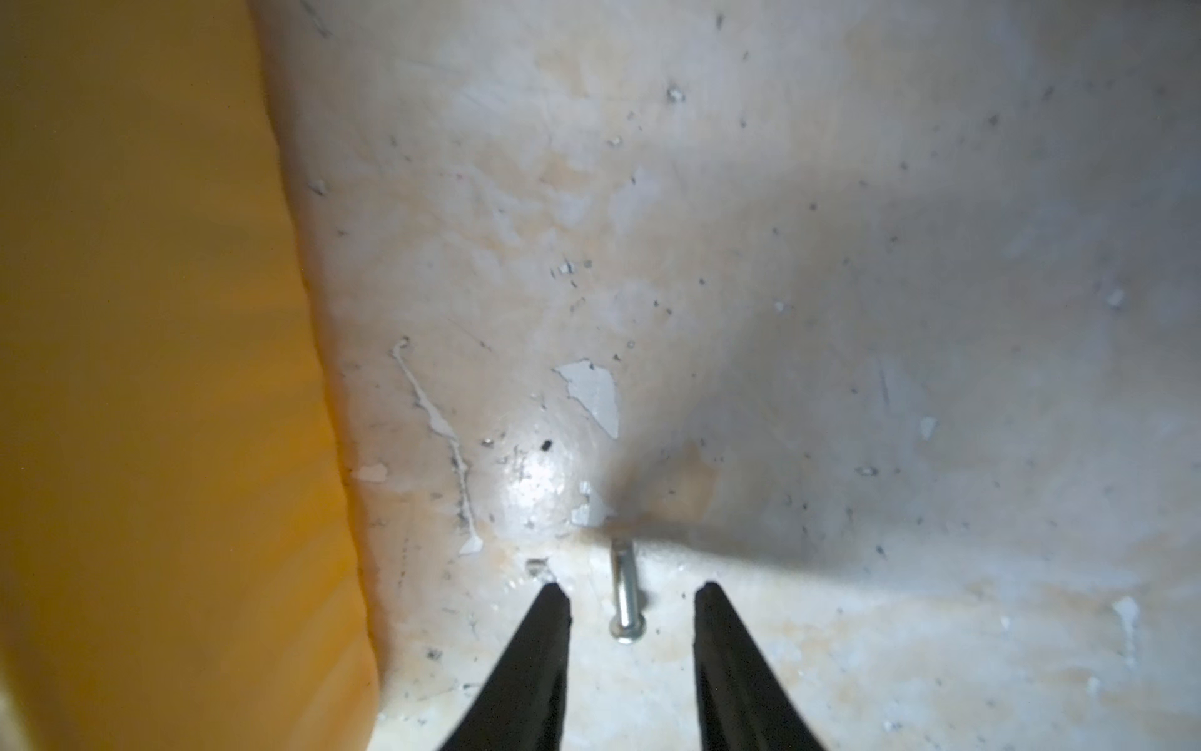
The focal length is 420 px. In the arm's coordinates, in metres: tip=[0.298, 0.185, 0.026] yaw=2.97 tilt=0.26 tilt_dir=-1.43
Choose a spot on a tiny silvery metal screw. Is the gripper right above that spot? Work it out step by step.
Tiny silvery metal screw: pixel (627, 627)
Where the gripper would land: (629, 566)
Gap right in the picture ≈ 0.000 m
Gap up in the picture ≈ -0.017 m
Picture right, in the arm's axes = (cos(yaw), sin(yaw)) = (cos(2.97), sin(2.97)) = (-0.985, 0.171)
Picture up, in the arm's axes = (-sin(yaw), cos(yaw)) = (-0.171, -0.985)
Move = gap right × picture right + gap up × picture up = 0.000 × (-0.985, 0.171) + (-0.017) × (-0.171, -0.985) = (0.003, 0.017) m
New position = tip + move = (0.298, 0.185) + (0.003, 0.017) = (0.301, 0.202) m
Distance to move = √(0.003² + 0.017²) = 0.017 m
Lined up (within 0.02 m)? 0.017 < 0.02, so yes
